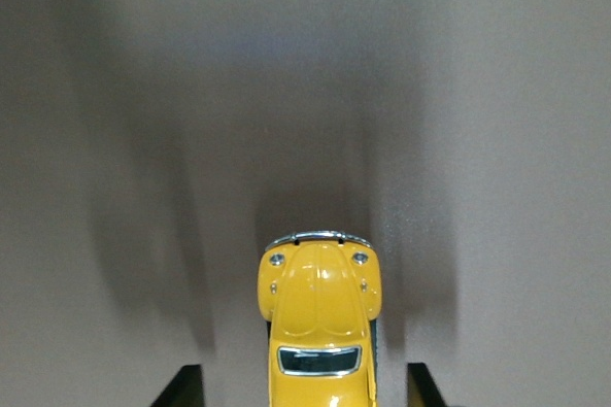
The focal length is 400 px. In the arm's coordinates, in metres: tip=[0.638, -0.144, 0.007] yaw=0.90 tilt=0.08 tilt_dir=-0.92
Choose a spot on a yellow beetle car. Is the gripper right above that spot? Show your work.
Yellow beetle car: pixel (321, 362)
Where the gripper would land: (305, 373)
Error right in the image ≈ 0.008 m
Error up in the image ≈ 0.025 m
Image right, in the arm's axes = (cos(yaw), sin(yaw)) = (cos(0.90), sin(0.90)) = (0.622, 0.783)
Image up, in the arm's axes = (-sin(yaw), cos(yaw)) = (-0.783, 0.622)
Move = error right × image right + error up × image up = 0.008 × (0.622, 0.783) + 0.025 × (-0.783, 0.622) = (-0.015, 0.022) m
Goal = tip + move = (0.638, -0.144) + (-0.015, 0.022) = (0.623, -0.122) m
Distance to move = √((-0.015)² + 0.022²) = 0.027 m
Lined up (within 0.02 m)? 0.027 ≥ 0.02, so no
